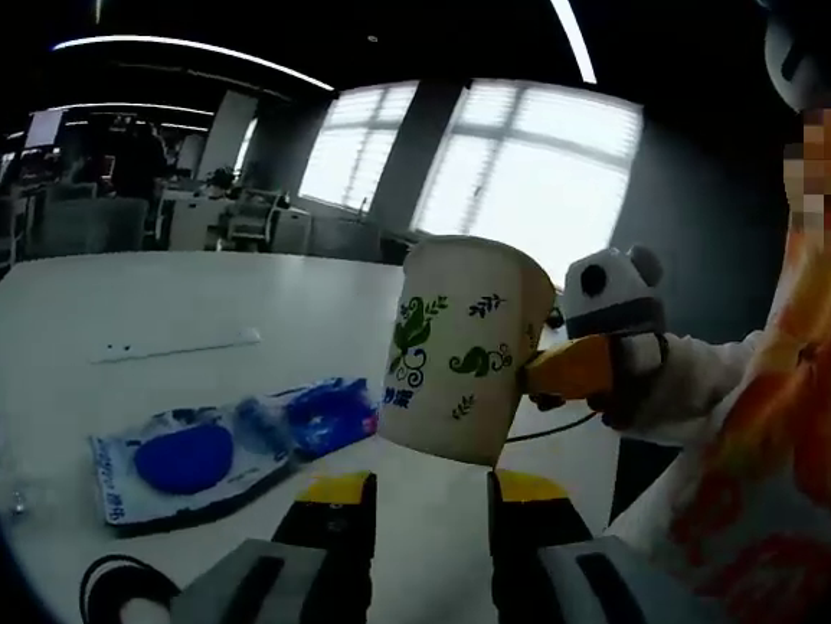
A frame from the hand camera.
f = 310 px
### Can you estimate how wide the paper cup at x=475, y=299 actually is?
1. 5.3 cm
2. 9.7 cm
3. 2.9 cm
1.

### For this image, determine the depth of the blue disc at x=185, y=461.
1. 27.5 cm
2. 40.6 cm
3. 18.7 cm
3.

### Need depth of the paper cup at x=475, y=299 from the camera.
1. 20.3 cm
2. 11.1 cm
2.

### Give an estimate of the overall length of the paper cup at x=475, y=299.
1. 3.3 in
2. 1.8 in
1.

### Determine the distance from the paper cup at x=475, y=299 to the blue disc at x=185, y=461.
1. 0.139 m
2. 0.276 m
2.

